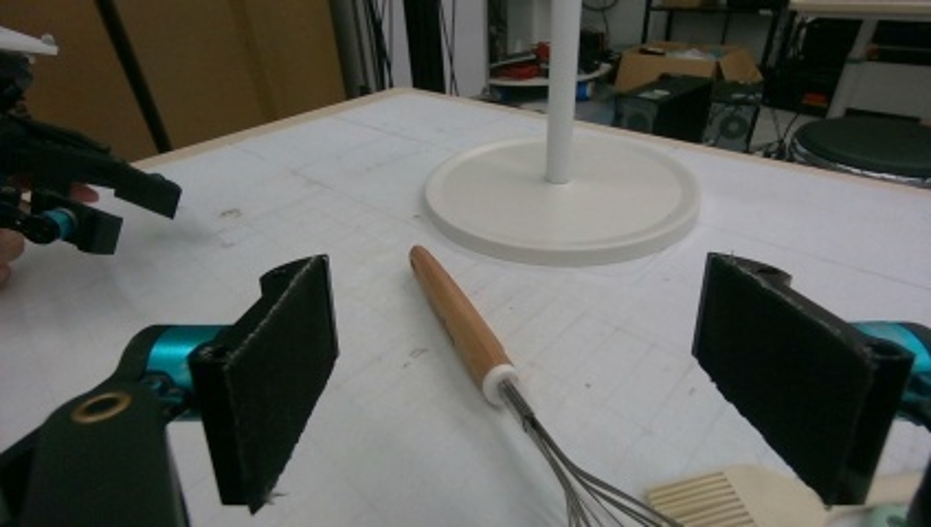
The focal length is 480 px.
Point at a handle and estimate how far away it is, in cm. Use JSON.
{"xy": [490, 367], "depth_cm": 19.6}
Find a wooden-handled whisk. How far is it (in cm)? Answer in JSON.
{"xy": [600, 503], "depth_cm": 16.9}
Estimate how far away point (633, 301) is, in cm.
26.2
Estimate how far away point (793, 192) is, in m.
0.36
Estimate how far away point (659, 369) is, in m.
0.22
